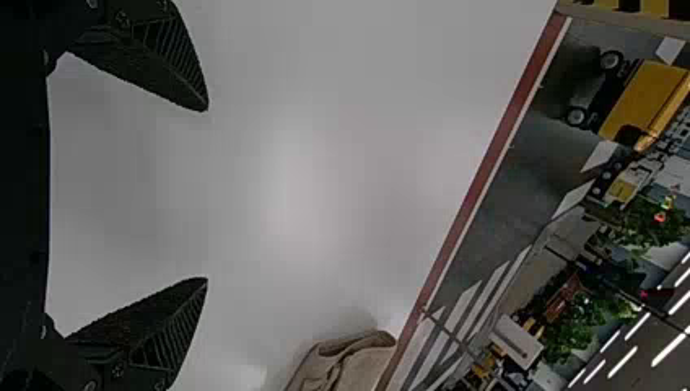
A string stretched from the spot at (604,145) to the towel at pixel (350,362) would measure 683 cm.
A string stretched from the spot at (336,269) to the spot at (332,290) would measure 4 cm.
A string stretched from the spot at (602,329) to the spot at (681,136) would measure 525 cm.
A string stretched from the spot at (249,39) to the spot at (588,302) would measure 1095 cm.
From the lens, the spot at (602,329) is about 862 cm away.
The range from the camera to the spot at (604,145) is 575 cm.
